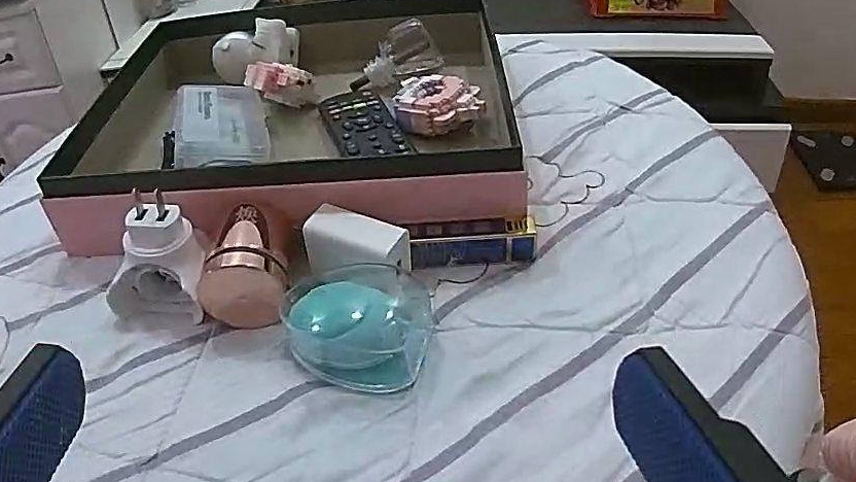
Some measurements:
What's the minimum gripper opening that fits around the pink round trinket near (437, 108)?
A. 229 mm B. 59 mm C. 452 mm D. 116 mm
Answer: B
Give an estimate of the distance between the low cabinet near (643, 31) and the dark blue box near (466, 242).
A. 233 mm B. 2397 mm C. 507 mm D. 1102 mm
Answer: D
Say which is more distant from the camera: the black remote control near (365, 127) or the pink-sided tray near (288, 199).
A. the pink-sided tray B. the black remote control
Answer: B
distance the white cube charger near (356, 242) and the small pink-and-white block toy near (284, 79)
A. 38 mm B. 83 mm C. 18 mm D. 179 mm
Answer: D
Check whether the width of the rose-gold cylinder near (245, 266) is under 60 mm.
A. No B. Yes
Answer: B
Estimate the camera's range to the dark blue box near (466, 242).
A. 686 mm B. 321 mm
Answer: B
